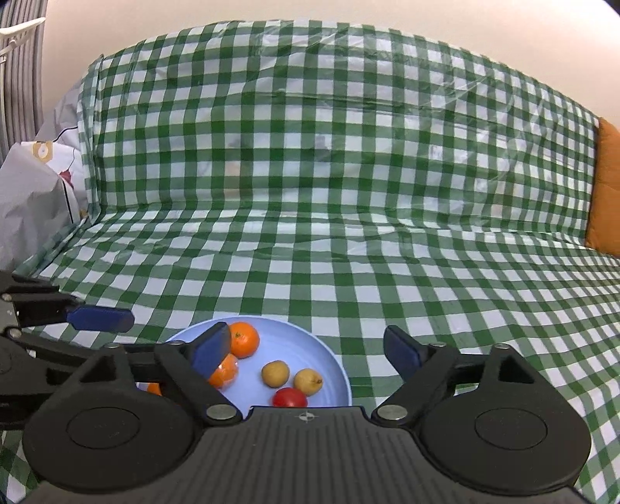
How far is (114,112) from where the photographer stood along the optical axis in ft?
1.632

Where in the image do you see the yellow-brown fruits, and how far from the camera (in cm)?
(275,373), 25.8 cm

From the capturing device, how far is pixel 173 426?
1.89 inches

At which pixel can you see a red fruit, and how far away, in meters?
(290, 397), 0.230 meters

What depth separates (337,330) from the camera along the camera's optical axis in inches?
13.39

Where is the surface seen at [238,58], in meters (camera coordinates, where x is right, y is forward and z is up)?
(-0.145, 0.488, 0.420)

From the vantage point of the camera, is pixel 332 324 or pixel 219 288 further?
pixel 219 288

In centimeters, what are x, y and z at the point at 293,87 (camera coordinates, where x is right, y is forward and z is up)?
(-3.0, 51.4, 34.7)

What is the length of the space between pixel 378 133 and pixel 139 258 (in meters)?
0.515

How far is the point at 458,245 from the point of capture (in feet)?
1.695

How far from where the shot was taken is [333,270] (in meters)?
0.436

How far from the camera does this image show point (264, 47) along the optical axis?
1.578 ft

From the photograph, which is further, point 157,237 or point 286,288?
point 157,237

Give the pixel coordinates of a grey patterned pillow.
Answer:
[35, 194]

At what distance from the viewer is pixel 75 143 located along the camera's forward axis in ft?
1.612

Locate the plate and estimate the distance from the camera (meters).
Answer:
(333, 361), 0.270 meters

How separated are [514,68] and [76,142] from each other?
1109 mm

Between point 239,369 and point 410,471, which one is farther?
point 239,369

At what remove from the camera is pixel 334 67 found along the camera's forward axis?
1.645ft

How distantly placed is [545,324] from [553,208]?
0.448 meters

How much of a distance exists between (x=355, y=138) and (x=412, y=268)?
11.43 inches
